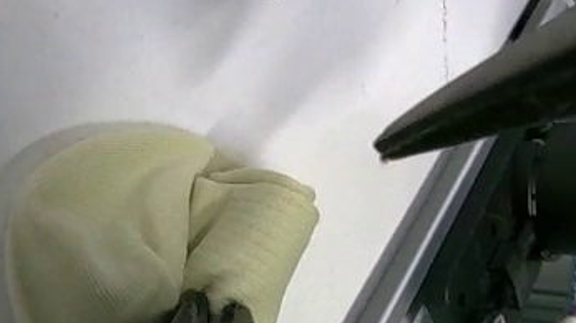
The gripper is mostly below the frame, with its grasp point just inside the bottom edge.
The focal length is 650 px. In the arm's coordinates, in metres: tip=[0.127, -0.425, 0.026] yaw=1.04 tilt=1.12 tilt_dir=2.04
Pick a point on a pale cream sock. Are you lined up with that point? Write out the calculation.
Pale cream sock: at (138, 216)
Spot straight below the gripper: (166, 307)
Gap right in the picture ≈ -0.015 m
Gap up in the picture ≈ 0.022 m
Picture right, in the arm's axes = (cos(yaw), sin(yaw)) = (cos(1.04), sin(1.04)) = (0.506, 0.862)
Picture up, in the arm's axes = (-sin(yaw), cos(yaw)) = (-0.862, 0.506)
Move = gap right * picture right + gap up * picture up = -0.015 * (0.506, 0.862) + 0.022 * (-0.862, 0.506) = (-0.027, -0.002) m
Goal = tip + move = (0.127, -0.425) + (-0.027, -0.002) = (0.100, -0.427) m
Distance to move = sqrt((-0.027)^2 + (-0.002)^2) = 0.027 m
Lined up (within 0.02 m)? 0.027 >= 0.02, so no
